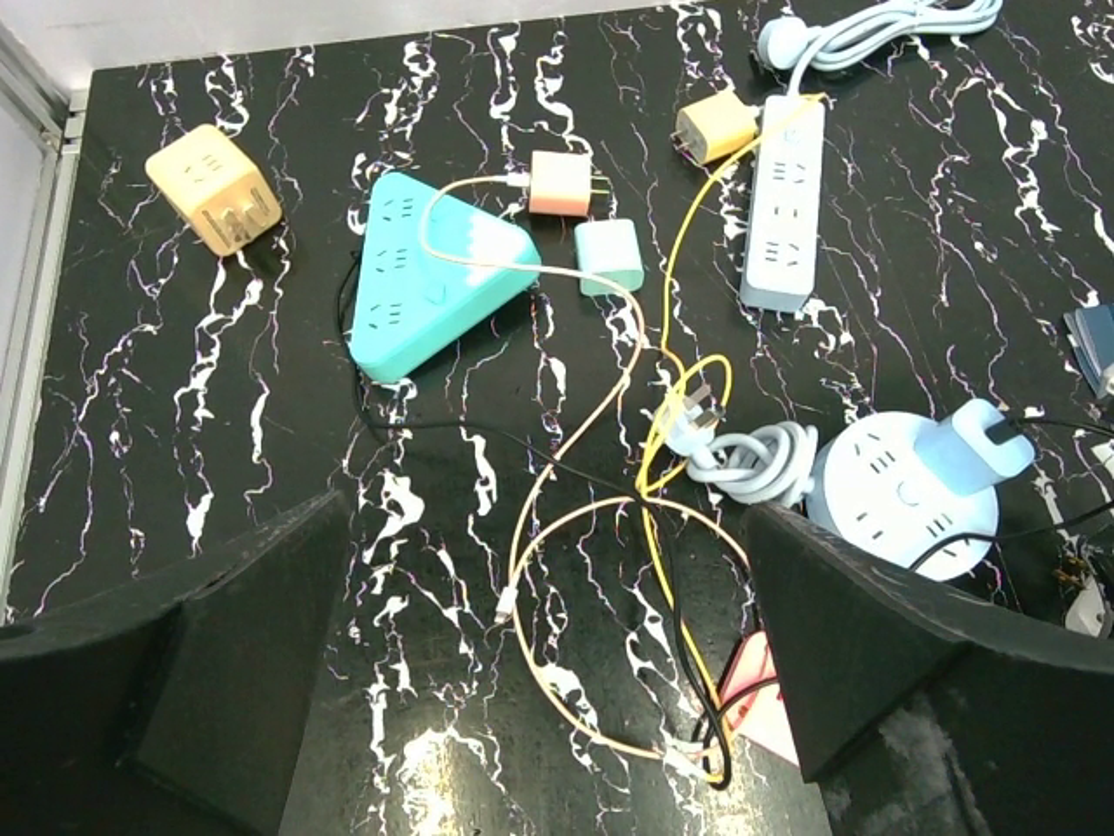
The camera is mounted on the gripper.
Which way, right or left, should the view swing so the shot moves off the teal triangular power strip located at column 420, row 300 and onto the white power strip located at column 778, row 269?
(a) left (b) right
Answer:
(b)
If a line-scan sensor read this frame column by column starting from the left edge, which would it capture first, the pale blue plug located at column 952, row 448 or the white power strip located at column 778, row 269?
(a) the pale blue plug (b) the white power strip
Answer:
(b)
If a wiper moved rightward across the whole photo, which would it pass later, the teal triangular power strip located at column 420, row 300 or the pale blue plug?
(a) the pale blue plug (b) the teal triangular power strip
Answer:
(a)
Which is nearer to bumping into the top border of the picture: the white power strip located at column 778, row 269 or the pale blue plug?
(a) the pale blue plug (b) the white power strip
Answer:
(b)
